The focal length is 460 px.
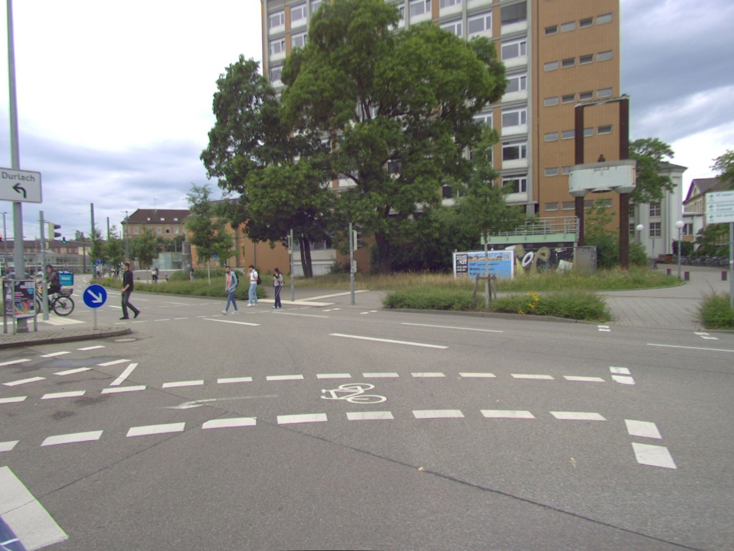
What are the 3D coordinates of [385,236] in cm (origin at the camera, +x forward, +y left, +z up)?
(2918, -114, 241)

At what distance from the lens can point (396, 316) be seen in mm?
16553

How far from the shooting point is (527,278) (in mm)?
23610

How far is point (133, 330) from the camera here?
474 inches

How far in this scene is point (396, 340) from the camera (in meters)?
10.6

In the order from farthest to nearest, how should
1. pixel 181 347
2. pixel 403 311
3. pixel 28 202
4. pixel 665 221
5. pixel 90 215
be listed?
pixel 665 221, pixel 90 215, pixel 403 311, pixel 28 202, pixel 181 347

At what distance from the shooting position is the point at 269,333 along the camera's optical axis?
462 inches

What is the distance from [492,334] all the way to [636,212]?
277ft

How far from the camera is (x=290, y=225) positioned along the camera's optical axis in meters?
30.1

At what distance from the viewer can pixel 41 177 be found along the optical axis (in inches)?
422

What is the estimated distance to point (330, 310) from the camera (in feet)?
63.1

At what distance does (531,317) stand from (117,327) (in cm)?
1248

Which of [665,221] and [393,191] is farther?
[665,221]

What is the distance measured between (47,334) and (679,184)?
94.7 metres

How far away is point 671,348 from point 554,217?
1708 inches

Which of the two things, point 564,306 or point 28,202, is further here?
point 564,306

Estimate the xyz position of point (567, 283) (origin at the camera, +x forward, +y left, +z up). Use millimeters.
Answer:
(22710, -9593, -374)

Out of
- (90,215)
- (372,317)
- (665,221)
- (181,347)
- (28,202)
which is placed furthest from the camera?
(665,221)

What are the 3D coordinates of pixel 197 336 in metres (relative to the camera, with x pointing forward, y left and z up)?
(11.19, 4.24, -1.49)

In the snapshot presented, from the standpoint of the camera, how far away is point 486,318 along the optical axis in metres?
15.1

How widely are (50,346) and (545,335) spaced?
37.2 ft

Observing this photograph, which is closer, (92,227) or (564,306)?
(564,306)

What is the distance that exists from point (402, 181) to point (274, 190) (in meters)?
8.63
